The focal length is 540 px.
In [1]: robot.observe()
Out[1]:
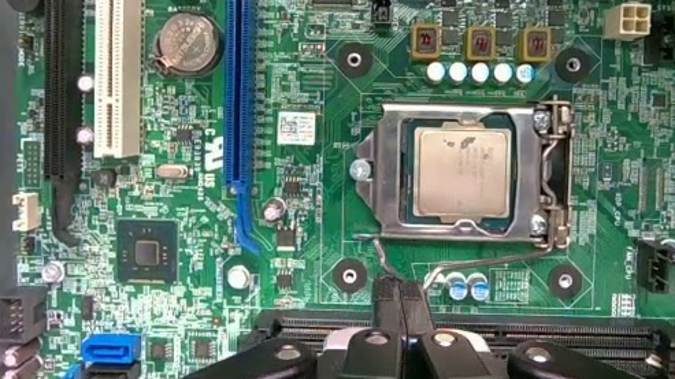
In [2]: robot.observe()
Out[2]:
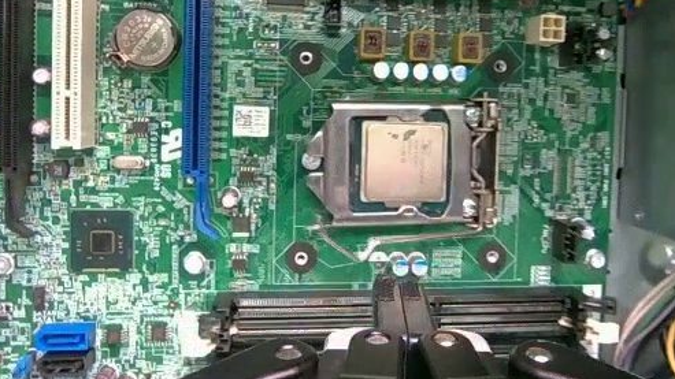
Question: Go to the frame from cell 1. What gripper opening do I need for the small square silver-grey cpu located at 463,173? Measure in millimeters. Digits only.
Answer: 32

